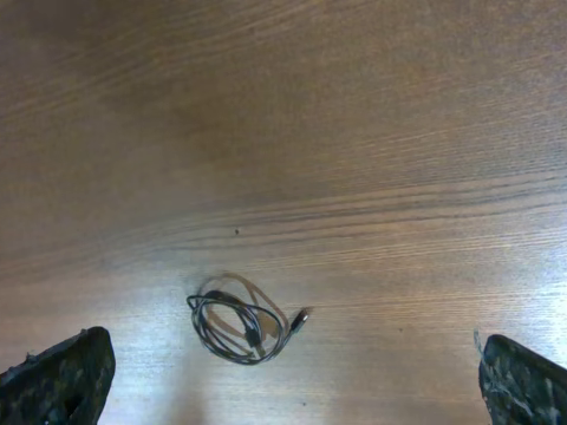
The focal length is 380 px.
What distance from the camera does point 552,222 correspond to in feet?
0.888

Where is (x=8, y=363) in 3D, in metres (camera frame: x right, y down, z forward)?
(-0.395, 0.217, 0.566)

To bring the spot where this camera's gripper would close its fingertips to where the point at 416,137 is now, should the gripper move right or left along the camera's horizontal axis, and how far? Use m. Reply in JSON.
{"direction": "right", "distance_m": 0.096}

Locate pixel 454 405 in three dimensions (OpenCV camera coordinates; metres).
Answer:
(0.159, 0.180, 0.347)

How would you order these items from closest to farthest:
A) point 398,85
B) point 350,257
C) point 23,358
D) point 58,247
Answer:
point 398,85
point 350,257
point 58,247
point 23,358

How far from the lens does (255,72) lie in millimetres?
310

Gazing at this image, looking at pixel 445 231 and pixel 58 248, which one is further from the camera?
pixel 58 248

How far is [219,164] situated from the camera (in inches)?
13.71

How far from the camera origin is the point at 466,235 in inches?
11.59

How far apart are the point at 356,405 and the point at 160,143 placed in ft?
1.058

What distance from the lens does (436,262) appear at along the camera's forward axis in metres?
0.309

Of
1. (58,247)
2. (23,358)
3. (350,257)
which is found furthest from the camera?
(23,358)

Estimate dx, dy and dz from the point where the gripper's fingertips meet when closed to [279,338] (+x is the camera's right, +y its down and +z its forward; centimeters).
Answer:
(-0.8, 9.3, 29.4)

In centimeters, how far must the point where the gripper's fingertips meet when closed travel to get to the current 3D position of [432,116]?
23.5

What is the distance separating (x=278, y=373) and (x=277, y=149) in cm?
23.7

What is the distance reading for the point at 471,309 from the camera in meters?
0.312

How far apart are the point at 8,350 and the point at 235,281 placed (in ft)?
1.318

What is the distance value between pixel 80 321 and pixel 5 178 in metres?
0.189

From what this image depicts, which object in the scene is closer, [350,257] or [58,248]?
[350,257]

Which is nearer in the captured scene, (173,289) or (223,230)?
(223,230)

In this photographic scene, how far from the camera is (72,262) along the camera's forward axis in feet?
1.488

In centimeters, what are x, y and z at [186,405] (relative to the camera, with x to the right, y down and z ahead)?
(-11.8, 23.5, 47.0)

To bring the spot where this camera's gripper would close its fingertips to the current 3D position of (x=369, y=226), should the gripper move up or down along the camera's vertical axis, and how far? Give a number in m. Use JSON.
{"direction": "up", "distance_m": 0.023}

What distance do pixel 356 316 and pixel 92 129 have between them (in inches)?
12.28

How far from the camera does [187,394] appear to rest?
1.517ft

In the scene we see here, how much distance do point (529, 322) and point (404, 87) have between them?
213 millimetres

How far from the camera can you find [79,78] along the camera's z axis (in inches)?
14.55
